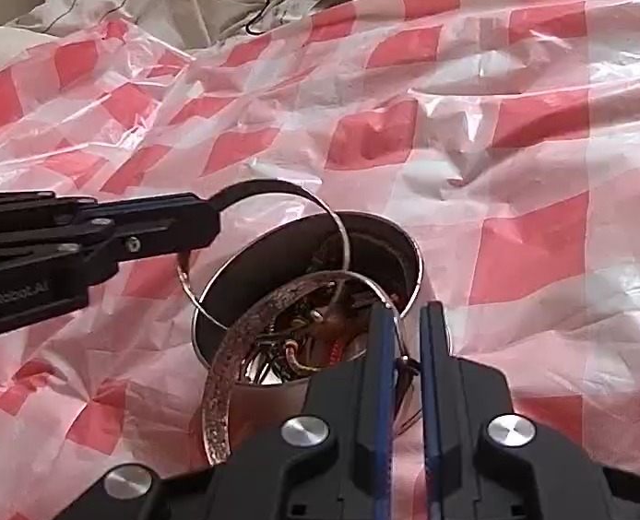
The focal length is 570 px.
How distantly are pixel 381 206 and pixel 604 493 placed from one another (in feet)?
0.849

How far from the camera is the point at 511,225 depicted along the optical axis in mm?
263

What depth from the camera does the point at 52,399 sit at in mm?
334

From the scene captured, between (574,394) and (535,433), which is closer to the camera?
(535,433)

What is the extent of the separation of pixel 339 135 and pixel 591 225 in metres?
0.193

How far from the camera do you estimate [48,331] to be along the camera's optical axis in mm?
382

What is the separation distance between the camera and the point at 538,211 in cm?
25.7

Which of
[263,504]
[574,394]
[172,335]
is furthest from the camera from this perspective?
[172,335]

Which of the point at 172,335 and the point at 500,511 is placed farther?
the point at 172,335

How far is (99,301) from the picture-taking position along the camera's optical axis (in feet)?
1.175

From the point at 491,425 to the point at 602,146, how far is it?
0.229m

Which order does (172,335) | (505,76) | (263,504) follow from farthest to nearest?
(505,76), (172,335), (263,504)

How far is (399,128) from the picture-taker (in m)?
0.356

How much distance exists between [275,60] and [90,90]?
0.661 ft

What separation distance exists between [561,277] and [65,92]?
51.5 centimetres

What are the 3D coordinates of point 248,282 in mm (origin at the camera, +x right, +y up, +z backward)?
(-33, -11, -262)

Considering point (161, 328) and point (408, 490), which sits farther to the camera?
point (161, 328)

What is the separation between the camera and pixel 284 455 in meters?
0.080

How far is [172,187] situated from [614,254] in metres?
0.316

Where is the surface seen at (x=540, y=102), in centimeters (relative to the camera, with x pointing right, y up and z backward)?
(13.0, 9.2, -30.9)

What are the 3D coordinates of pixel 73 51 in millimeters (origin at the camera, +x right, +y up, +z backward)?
(-268, 208, -531)

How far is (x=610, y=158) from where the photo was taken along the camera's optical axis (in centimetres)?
24.6

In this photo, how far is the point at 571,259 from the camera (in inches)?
8.64
